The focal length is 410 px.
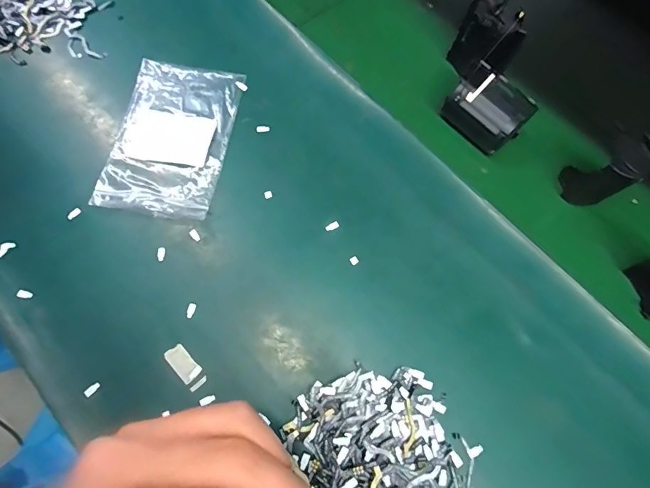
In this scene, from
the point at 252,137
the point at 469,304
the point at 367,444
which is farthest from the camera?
the point at 252,137

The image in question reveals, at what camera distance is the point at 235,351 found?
1.022 ft

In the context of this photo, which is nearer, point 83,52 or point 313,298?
point 313,298

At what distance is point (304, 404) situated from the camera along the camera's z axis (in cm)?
29.6

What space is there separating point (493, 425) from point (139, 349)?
0.887 ft

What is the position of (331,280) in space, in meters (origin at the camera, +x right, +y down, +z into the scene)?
(0.006, 0.030, 0.333)

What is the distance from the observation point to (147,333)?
31.6cm

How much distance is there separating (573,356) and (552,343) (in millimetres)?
18

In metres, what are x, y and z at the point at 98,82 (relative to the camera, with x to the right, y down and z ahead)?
(-0.217, -0.154, 0.390)

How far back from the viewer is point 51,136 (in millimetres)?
367

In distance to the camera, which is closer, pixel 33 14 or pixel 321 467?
pixel 321 467

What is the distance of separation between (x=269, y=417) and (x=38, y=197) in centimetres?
26.5

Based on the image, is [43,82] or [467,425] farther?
[43,82]

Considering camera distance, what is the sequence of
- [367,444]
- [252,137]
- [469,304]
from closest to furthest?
[367,444]
[469,304]
[252,137]

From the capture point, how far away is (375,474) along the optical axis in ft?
0.91

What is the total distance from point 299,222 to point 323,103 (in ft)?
0.39

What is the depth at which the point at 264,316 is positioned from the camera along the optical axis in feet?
1.05

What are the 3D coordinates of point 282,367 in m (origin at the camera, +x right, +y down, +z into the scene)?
(-0.032, 0.093, 0.307)

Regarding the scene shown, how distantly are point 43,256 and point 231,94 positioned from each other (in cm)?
21.3

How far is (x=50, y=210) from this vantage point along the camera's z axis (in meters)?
0.34

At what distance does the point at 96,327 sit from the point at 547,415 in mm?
348

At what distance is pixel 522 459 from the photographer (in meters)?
0.29

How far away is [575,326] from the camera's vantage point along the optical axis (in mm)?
313
